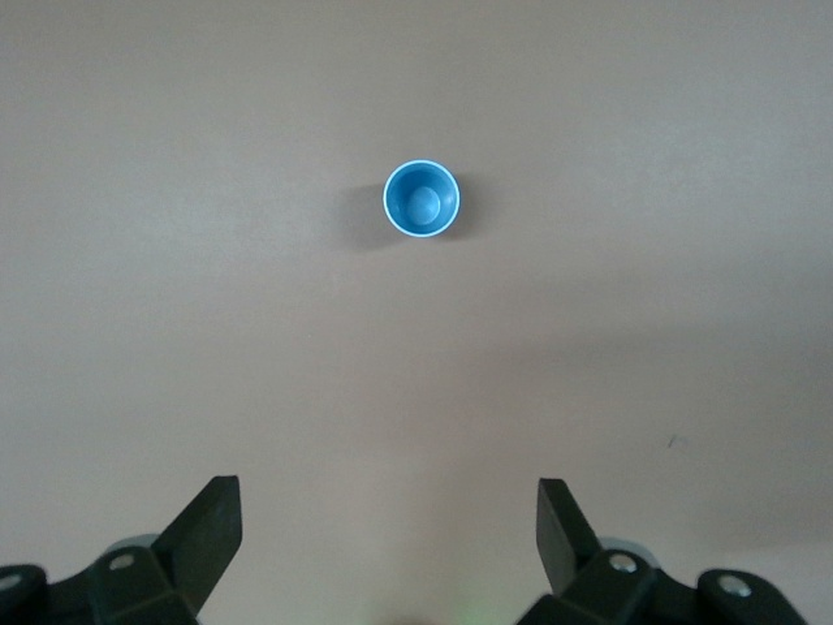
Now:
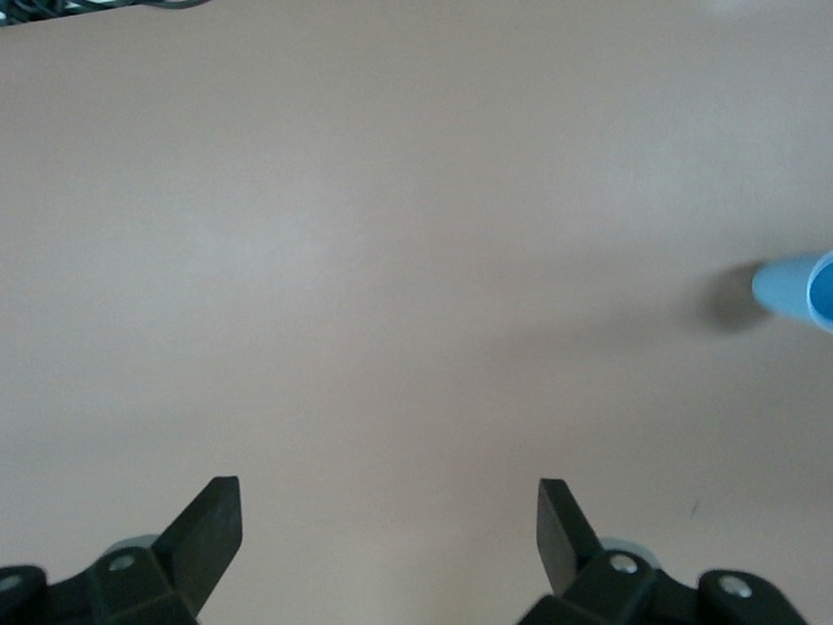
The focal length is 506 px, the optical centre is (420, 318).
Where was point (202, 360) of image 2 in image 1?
[219, 277]
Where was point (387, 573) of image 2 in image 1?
[384, 490]
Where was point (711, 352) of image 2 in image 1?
[696, 294]
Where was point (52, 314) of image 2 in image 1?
[75, 226]
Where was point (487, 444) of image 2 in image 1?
[485, 371]
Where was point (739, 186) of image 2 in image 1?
[731, 140]
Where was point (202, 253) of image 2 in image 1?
[224, 174]
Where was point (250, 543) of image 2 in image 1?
[256, 457]
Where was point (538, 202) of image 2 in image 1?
[545, 144]
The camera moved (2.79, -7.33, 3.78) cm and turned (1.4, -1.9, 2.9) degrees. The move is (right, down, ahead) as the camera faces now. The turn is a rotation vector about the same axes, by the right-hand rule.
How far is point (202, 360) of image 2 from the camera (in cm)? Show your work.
In image 1: (219, 277)
Lens distortion: small
Without the rotation = (219, 277) rotated by (-1.4, 1.9, -2.9) degrees = (237, 300)
Shift in y = 300 - 360 = -60 px
Pixels from centre = 300 - 318 = -18 px
Depth = (focal length * move down - pixels from centre * move ahead) / shift = (506 * (-7.33) - (-18) * 3.78) / (-60) = (-3708.98 - (-68.04)) / (-60) = -3640.94 / (-60) = 60.7 cm
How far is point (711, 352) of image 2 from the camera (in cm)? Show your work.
In image 1: (696, 294)
Lens distortion: small
Without the rotation = (696, 294) rotated by (-1.4, 1.9, -2.9) degrees = (717, 291)
Shift in y = 291 - 352 = -61 px
Pixels from centre = 291 - 318 = -27 px
Depth = (focal length * move down - pixels from centre * move ahead) / shift = (506 * (-7.33) - (-27) * 3.78) / (-61) = (-3708.98 - (-102.06)) / (-61) = -3606.92 / (-61) = 59.1 cm
